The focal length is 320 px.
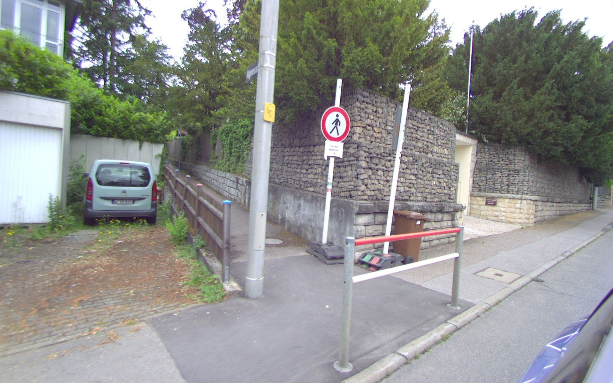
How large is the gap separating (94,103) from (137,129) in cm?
182

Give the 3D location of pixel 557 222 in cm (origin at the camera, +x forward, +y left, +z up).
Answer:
(1334, -1076, -141)

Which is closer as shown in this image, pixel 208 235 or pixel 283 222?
pixel 208 235

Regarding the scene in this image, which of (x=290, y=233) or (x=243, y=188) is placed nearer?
(x=290, y=233)

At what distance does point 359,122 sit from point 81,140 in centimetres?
1236

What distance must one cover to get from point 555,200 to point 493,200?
432 cm

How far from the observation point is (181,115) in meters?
14.0

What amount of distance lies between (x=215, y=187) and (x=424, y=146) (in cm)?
946

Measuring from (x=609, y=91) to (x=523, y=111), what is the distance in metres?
3.68

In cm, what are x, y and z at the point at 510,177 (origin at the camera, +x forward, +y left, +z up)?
(1258, -825, 38)

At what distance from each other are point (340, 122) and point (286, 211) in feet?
9.28

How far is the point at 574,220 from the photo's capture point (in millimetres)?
13953

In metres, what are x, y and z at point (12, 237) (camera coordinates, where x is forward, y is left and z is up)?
(6.62, 6.04, -1.00)

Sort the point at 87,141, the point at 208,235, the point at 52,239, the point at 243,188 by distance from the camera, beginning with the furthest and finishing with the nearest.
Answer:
the point at 87,141, the point at 243,188, the point at 52,239, the point at 208,235

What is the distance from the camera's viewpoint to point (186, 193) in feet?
39.7

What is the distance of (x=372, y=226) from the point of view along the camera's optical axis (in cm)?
559

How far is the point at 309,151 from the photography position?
23.5ft

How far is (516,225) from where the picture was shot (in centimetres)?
1166

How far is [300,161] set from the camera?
7480mm

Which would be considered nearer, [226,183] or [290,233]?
[290,233]

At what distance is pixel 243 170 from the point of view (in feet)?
37.3

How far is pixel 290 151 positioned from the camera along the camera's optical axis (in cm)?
799

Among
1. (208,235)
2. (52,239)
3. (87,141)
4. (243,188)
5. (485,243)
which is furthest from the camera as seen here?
(87,141)
